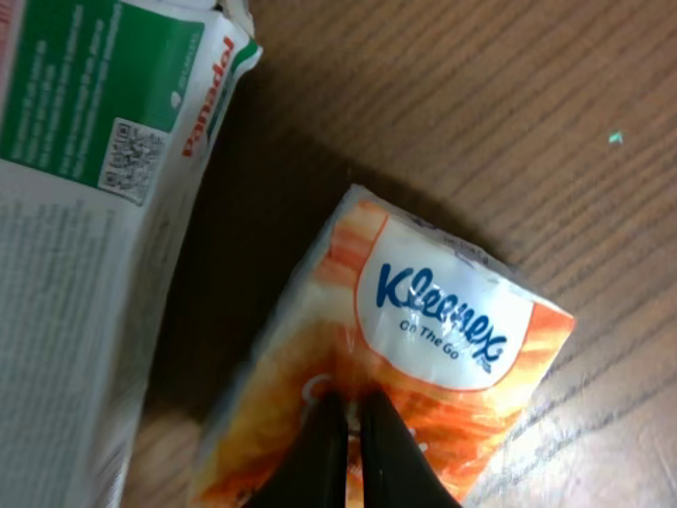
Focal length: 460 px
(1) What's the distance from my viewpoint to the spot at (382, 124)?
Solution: 109 mm
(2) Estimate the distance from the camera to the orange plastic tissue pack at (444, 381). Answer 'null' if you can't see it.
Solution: 86 mm
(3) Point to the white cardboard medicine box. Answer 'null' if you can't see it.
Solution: (23, 282)
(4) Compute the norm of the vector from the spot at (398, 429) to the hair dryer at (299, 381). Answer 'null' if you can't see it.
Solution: null
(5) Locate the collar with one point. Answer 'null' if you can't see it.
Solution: null
